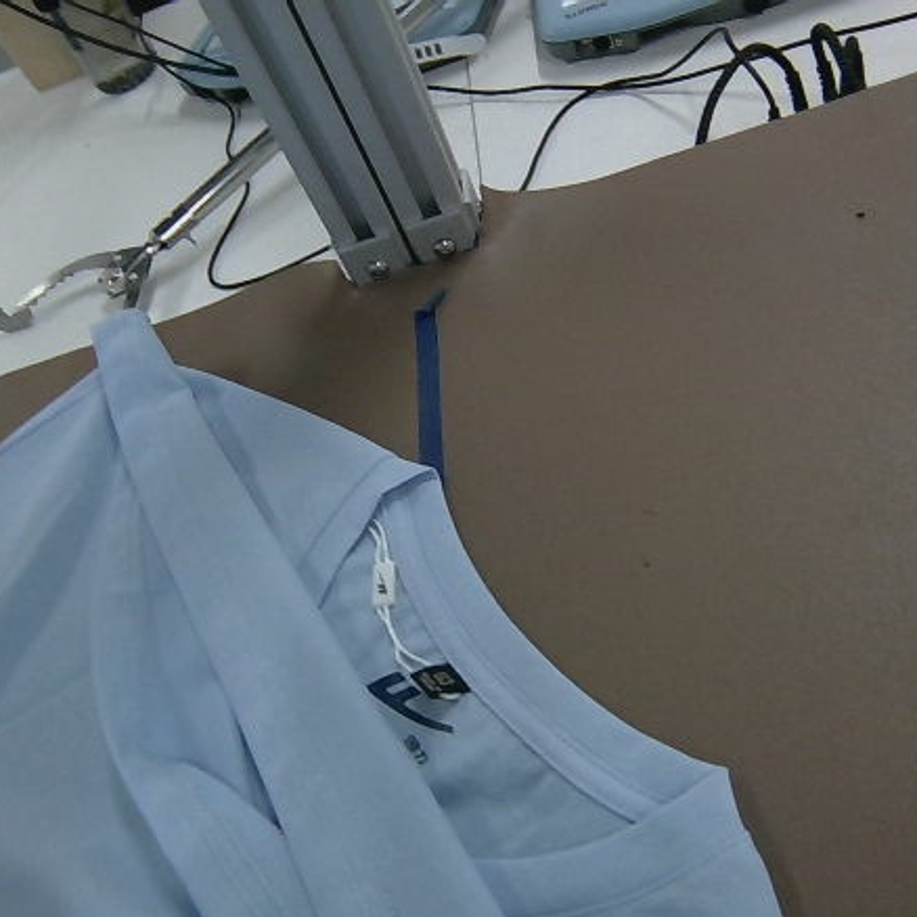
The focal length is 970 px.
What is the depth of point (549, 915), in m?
0.267
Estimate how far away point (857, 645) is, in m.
0.287
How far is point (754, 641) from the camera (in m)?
0.297
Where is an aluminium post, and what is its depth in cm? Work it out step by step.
Pixel: (367, 149)
Opposite edges: (283, 153), (421, 78)
Size in the image = sqrt((421 - 283)**2 + (153 - 78)**2) = 157 px
True size ~ 6.4 cm
Distance = focal length * true size / size in the image = 970 * 6.4 / 157 = 39.5 cm
